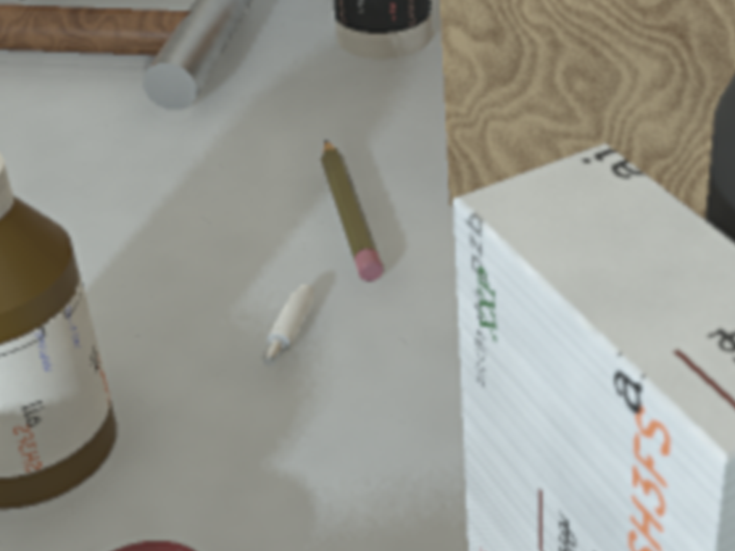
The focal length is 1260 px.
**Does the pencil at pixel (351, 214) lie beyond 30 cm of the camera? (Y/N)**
Y

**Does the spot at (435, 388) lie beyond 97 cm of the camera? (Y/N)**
N

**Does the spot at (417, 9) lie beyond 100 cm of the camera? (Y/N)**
N

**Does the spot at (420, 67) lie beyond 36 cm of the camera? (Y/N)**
Y

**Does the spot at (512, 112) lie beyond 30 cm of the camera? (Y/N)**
Y

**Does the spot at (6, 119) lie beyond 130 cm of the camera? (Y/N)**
N

